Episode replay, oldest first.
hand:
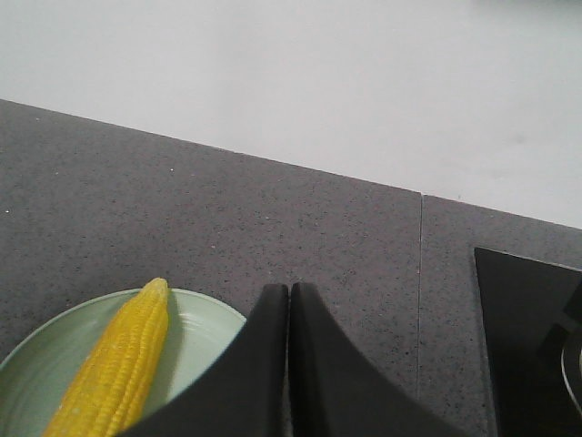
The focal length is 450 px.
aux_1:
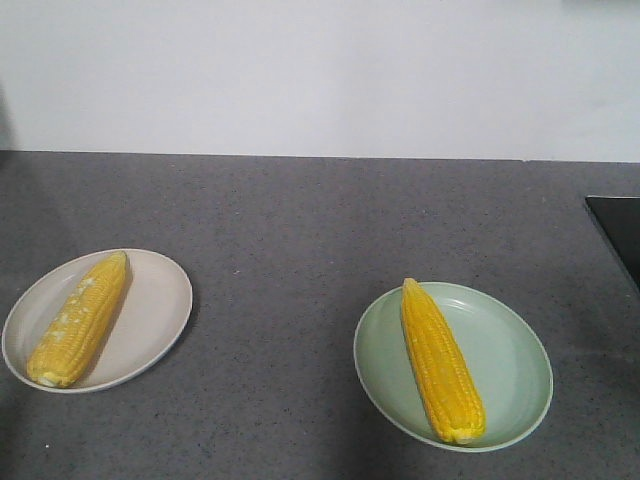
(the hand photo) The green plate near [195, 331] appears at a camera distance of 36.0 centimetres.
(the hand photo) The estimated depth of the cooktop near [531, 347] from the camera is 40.8 centimetres.
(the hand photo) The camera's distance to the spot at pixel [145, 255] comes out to 45.3 centimetres.
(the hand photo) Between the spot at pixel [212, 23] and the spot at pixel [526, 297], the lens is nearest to the spot at pixel [526, 297].
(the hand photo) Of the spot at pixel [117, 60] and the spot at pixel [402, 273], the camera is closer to the spot at pixel [402, 273].
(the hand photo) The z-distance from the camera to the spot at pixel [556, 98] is 51.0 centimetres.
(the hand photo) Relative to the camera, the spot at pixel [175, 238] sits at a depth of 47.7 centimetres.
